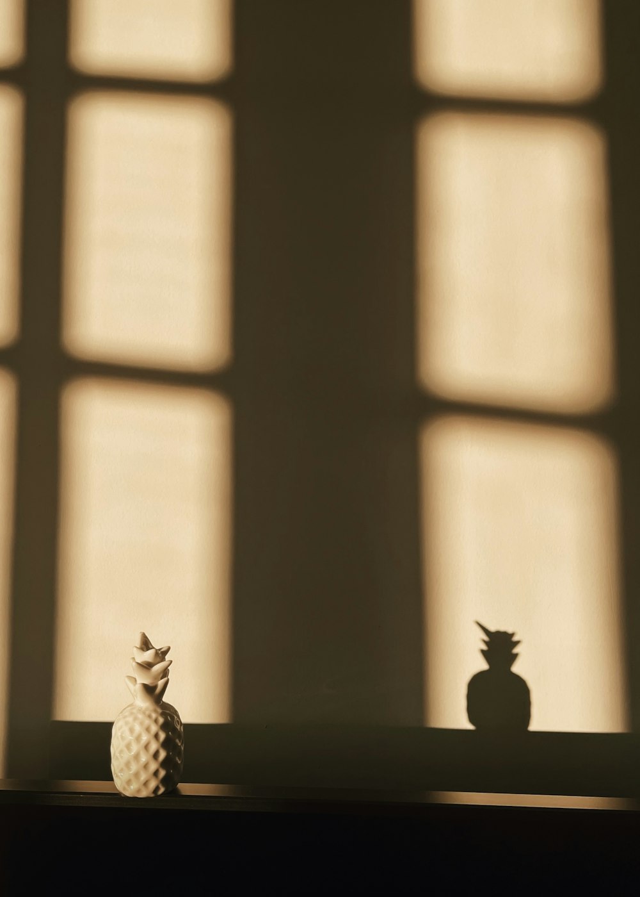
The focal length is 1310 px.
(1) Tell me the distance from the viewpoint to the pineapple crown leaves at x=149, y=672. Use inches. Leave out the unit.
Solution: 47.8
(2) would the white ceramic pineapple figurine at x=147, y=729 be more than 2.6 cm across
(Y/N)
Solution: Y
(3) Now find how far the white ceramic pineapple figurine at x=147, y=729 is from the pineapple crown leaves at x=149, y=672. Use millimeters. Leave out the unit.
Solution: 52
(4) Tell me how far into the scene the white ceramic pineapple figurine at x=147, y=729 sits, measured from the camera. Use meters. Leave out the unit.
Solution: 1.196
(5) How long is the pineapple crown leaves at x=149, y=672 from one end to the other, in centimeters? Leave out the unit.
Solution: 6.3
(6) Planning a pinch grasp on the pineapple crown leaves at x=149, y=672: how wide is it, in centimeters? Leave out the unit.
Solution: 4.0
